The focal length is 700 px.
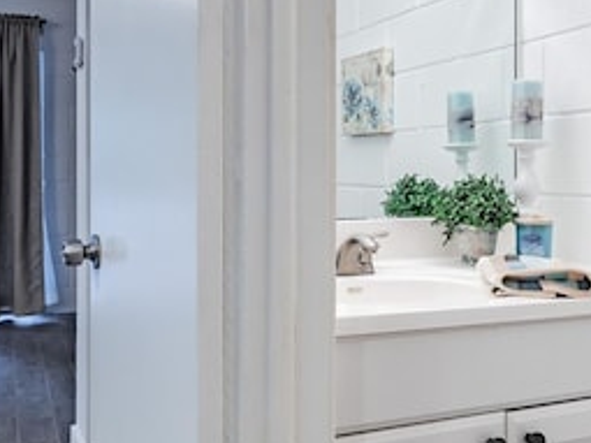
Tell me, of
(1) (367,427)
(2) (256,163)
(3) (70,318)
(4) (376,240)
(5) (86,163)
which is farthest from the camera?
(3) (70,318)

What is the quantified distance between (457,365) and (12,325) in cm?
397

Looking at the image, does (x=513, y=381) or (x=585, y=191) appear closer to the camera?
(x=513, y=381)

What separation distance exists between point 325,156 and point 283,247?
0.11 meters

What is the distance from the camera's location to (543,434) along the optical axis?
1.16 metres

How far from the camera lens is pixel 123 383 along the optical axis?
103cm

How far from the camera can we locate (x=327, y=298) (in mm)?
744

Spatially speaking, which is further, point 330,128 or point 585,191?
point 585,191

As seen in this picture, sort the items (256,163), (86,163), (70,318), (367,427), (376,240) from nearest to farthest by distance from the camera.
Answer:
(256,163) → (367,427) → (376,240) → (86,163) → (70,318)

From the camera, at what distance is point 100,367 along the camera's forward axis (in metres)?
1.24

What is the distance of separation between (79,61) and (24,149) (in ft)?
8.45

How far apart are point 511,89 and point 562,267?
28.1 inches

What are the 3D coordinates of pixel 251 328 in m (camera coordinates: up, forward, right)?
(-0.10, 0.71, -0.04)

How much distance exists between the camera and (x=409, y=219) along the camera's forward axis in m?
1.86

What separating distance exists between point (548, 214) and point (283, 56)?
1311mm

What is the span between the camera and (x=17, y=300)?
4.54m

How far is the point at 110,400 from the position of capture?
1145 millimetres

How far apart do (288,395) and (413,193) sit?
122cm

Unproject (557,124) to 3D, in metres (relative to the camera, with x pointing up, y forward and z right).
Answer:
(0.25, 1.80, 0.66)

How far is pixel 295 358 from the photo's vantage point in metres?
0.73

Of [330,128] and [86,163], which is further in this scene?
[86,163]

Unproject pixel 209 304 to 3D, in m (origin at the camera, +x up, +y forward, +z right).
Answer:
(-0.08, 0.70, -0.09)

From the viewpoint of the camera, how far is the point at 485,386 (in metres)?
1.12
